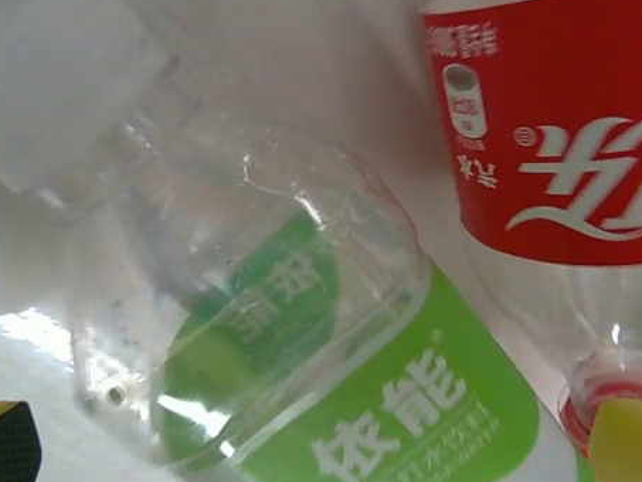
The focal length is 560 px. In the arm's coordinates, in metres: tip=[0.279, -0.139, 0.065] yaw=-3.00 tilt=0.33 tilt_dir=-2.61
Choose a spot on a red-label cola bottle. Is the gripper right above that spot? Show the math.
Red-label cola bottle: pixel (598, 150)
Spot straight below the gripper: (310, 426)
Offset right in the picture ≈ 0.045 m
Offset up in the picture ≈ 0.044 m
Picture right, in the arm's axes = (cos(yaw), sin(yaw)) = (cos(-3.00), sin(-3.00)) = (-0.990, -0.141)
Picture up, in the arm's axes = (-sin(yaw), cos(yaw)) = (0.141, -0.990)
Move = offset right × picture right + offset up × picture up = 0.045 × (-0.990, -0.141) + 0.044 × (0.141, -0.990) = (-0.038, -0.050) m
New position = tip + move = (0.279, -0.139) + (-0.038, -0.050) = (0.241, -0.189) m
Distance to move = √((-0.038)² + (-0.050)²) = 0.063 m
Lined up (within 0.02 m)? 0.063 ≥ 0.02, so no
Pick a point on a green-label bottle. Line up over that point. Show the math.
Green-label bottle: pixel (329, 390)
Spot straight below the gripper: (310, 426)
Offset right in the picture ≈ 0.001 m
Offset up in the picture ≈ 0.010 m
Picture right, in the arm's axes = (cos(yaw), sin(yaw)) = (cos(-3.00), sin(-3.00)) = (-0.990, -0.141)
Picture up, in the arm's axes = (-sin(yaw), cos(yaw)) = (0.141, -0.990)
Move = offset right × picture right + offset up × picture up = 0.001 × (-0.990, -0.141) + 0.010 × (0.141, -0.990) = (0.000, -0.010) m
New position = tip + move = (0.279, -0.139) + (0.000, -0.010) = (0.279, -0.149) m
Distance to move = √(0.000² + (-0.010)²) = 0.010 m
Lined up to begin with (within 0.02 m)? 0.010 < 0.02, so yes
